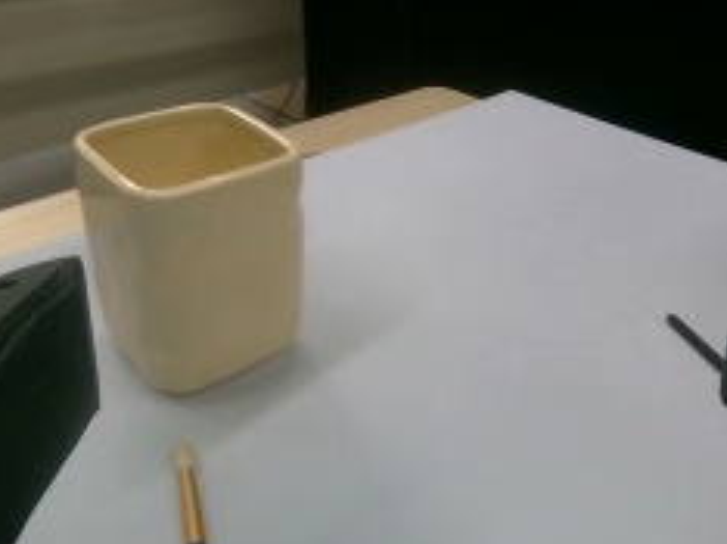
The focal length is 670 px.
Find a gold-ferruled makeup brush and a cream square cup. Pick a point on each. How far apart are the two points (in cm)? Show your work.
Gold-ferruled makeup brush: at (194, 523), depth ≈ 24.8 cm
Cream square cup: at (215, 228), depth ≈ 26.8 cm
Difference in the image plane ≈ 11.0 cm
Depth difference = 26.8 − 24.8 = 2.0 cm
Straight-line distance = √(difference in the image plane² + depth difference²) = √(11.0² + 2.0²) = 11.2 cm
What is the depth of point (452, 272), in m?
0.407
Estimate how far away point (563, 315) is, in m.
0.373
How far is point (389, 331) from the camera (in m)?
0.356
